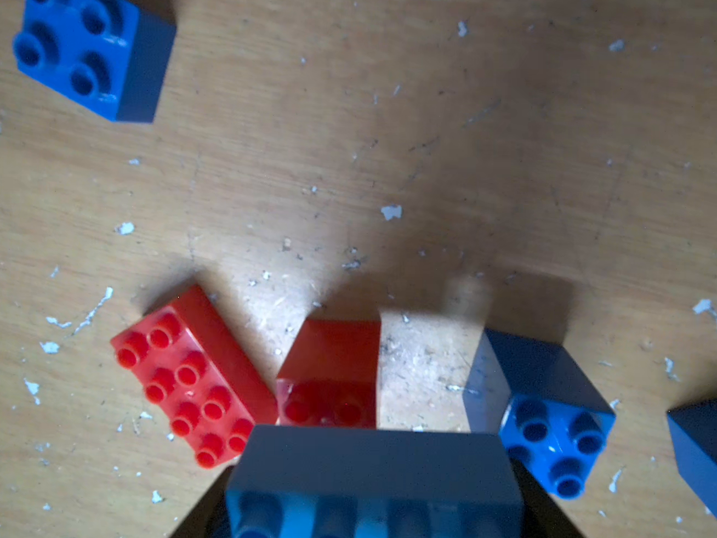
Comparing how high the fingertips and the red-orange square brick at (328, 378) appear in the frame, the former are lower.
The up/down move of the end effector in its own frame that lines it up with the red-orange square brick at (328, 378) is 0.010 m up.
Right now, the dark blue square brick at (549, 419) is 0.057 m from the gripper tips.
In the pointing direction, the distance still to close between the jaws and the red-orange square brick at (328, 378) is 0.025 m.
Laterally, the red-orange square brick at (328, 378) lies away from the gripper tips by 0.010 m left.
